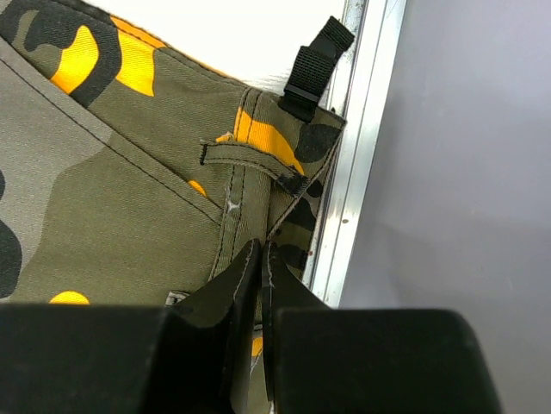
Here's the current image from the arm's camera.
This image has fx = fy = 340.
**Question:** Which one is more distant from the lens: the spot at <41, 53> or the spot at <247, 266>?
**Answer:** the spot at <41, 53>

**Question:** What's the z-distance of the waistband @ <250, 142> from the camera?
**Answer:** 0.157 meters

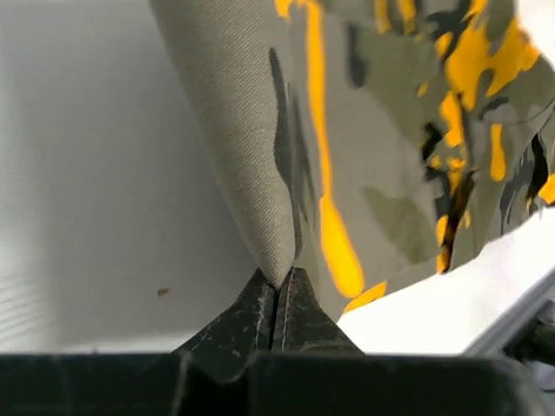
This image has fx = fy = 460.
**Question:** What's the z-distance of the fabric @ <405, 139> from the camera?
**Answer:** 0.380 meters

